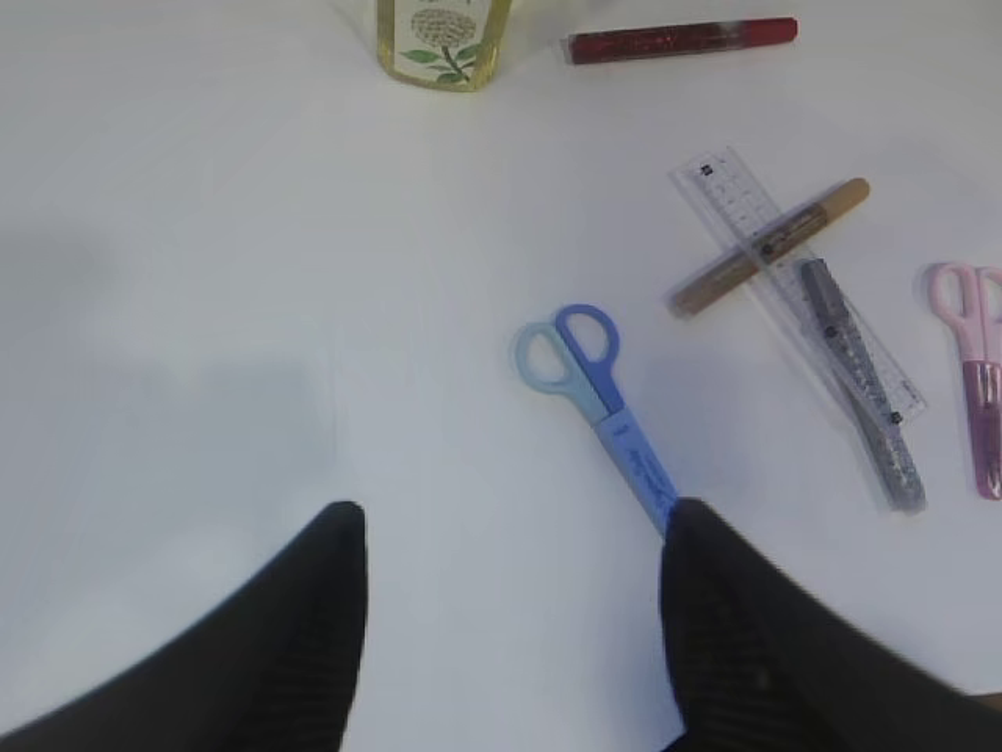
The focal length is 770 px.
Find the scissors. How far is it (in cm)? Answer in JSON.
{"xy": [586, 384], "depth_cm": 35.5}
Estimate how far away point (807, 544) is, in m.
0.36
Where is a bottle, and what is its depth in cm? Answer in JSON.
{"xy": [436, 43], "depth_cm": 35.5}
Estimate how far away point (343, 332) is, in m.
0.35
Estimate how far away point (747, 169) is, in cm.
40.8
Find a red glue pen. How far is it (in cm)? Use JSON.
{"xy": [731, 35], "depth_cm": 41.9}
